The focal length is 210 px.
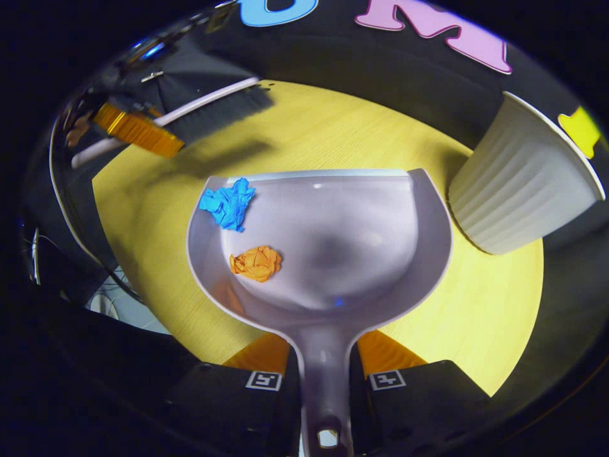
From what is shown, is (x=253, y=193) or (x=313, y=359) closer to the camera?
(x=313, y=359)

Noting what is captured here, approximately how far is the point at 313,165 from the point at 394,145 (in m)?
0.133

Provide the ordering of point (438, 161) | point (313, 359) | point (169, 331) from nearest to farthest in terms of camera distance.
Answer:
point (313, 359)
point (169, 331)
point (438, 161)

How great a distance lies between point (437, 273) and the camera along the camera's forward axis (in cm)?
10.6

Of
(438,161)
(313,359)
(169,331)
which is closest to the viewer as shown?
(313,359)

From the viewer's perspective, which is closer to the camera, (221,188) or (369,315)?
(369,315)

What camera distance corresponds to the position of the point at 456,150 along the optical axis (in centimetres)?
25.6

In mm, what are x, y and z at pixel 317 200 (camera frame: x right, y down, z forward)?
(11, -27, 172)

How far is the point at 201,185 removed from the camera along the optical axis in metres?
0.222

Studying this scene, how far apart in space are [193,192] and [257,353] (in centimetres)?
21.1

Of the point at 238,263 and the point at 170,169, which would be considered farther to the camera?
the point at 170,169

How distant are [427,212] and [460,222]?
76 mm

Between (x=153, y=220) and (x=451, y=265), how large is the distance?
1.098ft

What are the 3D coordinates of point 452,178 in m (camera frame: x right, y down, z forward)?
(0.202, -0.081, 0.217)

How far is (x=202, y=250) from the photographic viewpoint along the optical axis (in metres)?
0.147

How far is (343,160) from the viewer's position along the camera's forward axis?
0.230 metres

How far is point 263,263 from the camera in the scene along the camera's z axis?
0.156 metres

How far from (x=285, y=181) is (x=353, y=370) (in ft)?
0.549

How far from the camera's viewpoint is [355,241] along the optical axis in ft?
0.517

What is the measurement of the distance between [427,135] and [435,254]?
289mm

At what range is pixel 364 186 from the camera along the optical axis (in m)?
0.166

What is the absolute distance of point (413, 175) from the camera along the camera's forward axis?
0.162 meters

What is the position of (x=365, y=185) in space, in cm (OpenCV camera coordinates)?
(5.2, -4.3, 16.6)
